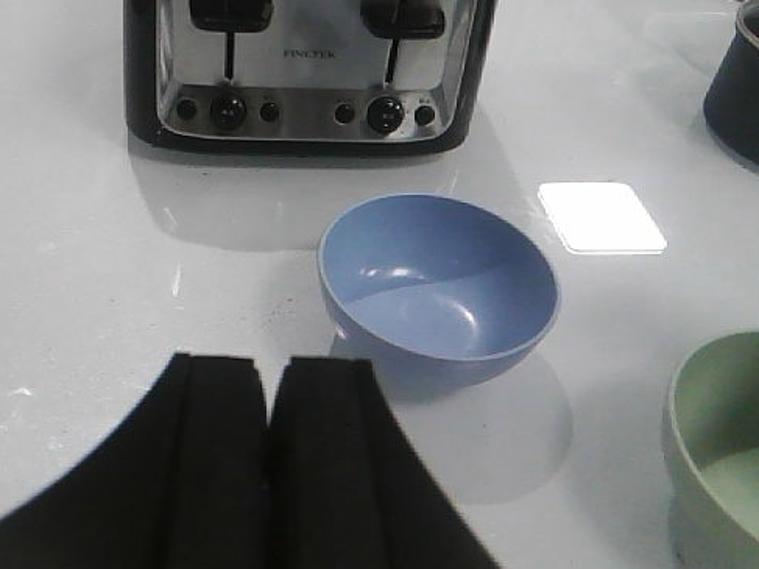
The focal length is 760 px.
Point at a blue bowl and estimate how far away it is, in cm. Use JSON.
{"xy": [435, 284], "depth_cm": 48.8}
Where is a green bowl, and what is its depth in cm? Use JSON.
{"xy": [716, 437], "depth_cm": 41.2}
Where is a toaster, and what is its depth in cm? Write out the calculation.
Position in the image: (293, 24)
Endpoints: (123, 26), (490, 26)
Apparent size = 490 − 123 = 367 px
Real size ≈ 25.5 cm
Depth = focal length × real size ÷ apparent size = 760 × 25.5 ÷ 367 = 52.8 cm
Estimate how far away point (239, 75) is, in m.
0.547
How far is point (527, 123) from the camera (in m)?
0.663
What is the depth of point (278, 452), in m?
0.096
